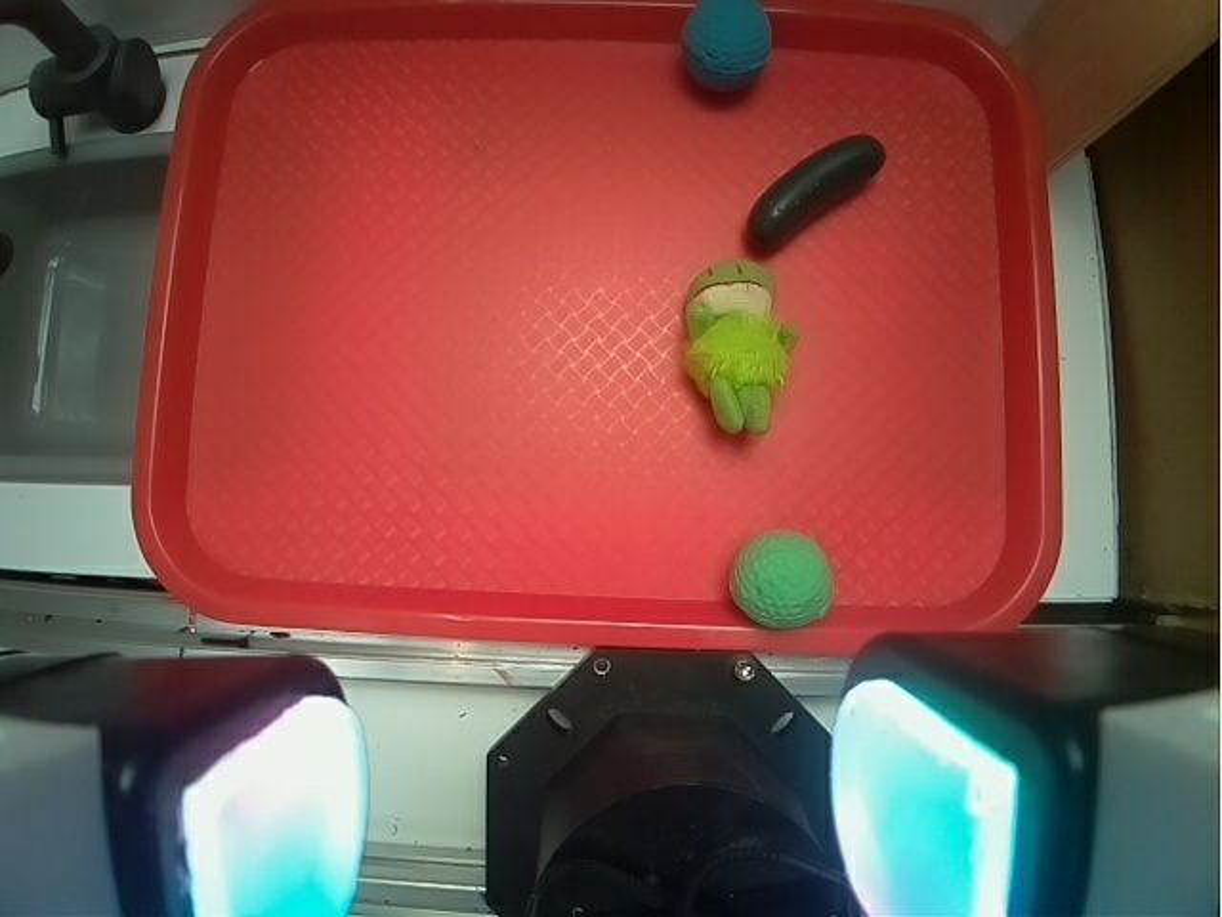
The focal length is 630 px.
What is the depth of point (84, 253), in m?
0.311
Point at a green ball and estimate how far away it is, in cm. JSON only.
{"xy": [779, 575], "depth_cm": 24.8}
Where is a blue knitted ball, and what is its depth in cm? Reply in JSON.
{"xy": [728, 41], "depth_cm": 27.2}
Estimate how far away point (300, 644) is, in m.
0.288
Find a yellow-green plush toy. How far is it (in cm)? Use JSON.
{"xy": [736, 356], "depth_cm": 25.3}
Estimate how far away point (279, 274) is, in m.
0.297
